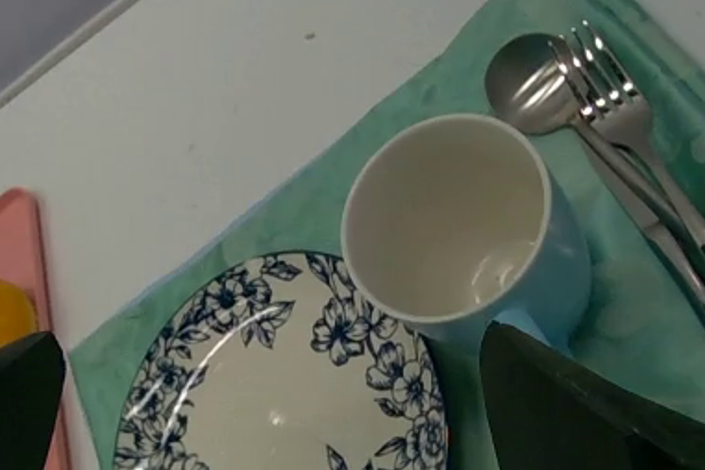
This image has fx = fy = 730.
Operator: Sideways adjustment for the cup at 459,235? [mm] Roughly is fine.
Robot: It's 77 mm right.
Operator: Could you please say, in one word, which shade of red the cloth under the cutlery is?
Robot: Green
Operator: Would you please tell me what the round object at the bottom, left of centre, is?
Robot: A floral-patterned plate
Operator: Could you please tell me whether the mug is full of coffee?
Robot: No, the mug looks empty.
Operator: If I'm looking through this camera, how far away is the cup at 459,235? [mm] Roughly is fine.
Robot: It's roughly 319 mm from the lens.
